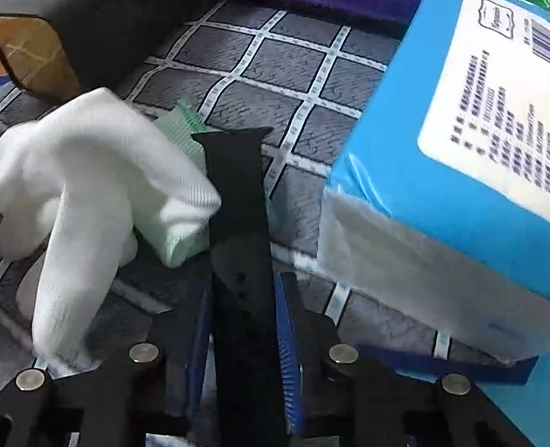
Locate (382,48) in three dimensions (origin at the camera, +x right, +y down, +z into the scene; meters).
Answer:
(0.064, -0.099, 0.191)

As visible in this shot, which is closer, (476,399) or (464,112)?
(476,399)

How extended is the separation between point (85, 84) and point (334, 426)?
0.553 feet

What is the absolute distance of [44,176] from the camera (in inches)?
3.44

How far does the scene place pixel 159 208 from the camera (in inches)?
4.32

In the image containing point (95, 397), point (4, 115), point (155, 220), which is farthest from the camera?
point (4, 115)

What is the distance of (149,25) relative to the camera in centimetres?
17.1

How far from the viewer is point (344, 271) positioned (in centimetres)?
11.8

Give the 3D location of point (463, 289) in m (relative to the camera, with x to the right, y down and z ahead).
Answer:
(0.050, 0.018, 0.089)

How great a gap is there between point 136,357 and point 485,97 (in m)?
0.12

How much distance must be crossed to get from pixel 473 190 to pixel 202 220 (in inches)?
3.05

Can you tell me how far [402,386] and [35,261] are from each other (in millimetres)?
137

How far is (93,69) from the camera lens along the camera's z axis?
15.0cm

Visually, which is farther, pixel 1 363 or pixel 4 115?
pixel 4 115

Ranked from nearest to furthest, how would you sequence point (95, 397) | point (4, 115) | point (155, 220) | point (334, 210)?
point (95, 397) → point (334, 210) → point (155, 220) → point (4, 115)

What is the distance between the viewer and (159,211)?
110mm

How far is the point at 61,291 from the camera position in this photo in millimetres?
90

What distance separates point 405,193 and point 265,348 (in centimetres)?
6.2

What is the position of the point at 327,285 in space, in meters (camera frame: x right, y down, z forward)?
(0.019, 0.022, 0.129)

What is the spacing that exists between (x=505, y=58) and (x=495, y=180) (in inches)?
2.28

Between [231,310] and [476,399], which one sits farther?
[231,310]

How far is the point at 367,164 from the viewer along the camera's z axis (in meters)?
0.09

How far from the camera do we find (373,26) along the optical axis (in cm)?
19.6
